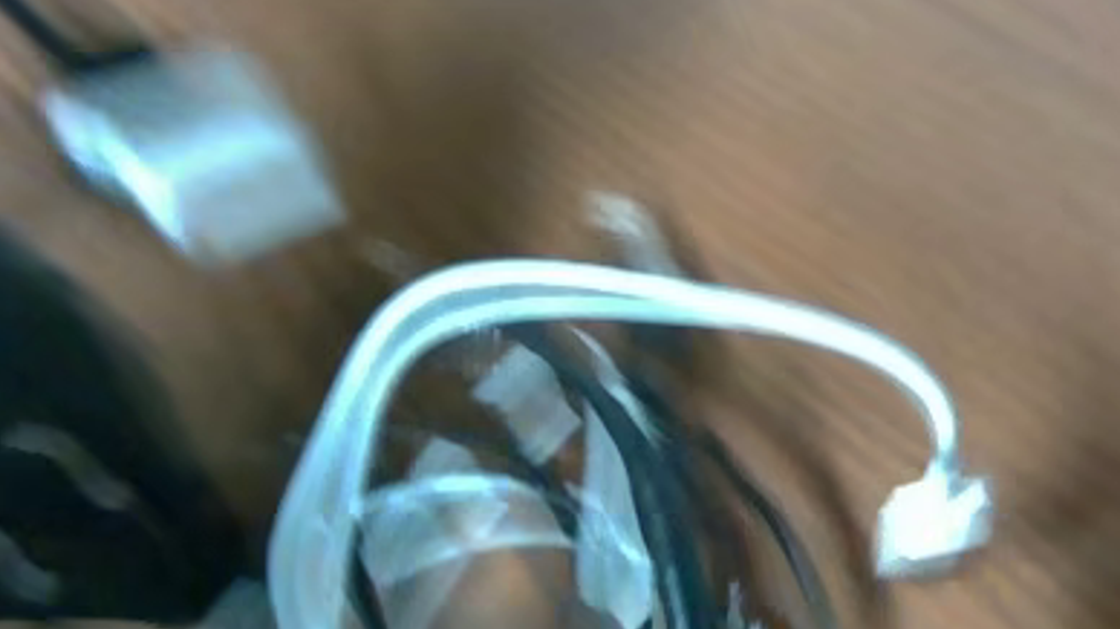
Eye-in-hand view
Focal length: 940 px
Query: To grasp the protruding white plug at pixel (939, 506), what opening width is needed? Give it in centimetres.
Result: 2.5 cm
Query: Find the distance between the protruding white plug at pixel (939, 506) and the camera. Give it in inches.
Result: 8.4 in
